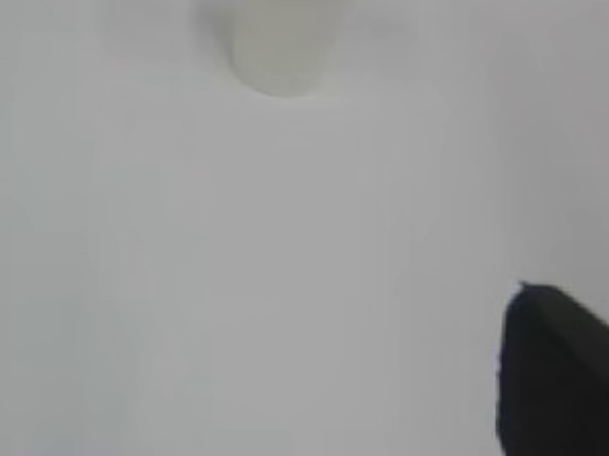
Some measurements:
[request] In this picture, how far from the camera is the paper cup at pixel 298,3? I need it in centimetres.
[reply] 50.8 centimetres
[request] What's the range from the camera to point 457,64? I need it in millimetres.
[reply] 608 millimetres
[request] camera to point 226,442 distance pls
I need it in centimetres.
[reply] 42.2 centimetres
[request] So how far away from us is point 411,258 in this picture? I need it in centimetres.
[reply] 50.3 centimetres
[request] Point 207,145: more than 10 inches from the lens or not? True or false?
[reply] true
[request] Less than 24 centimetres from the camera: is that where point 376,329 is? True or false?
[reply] false
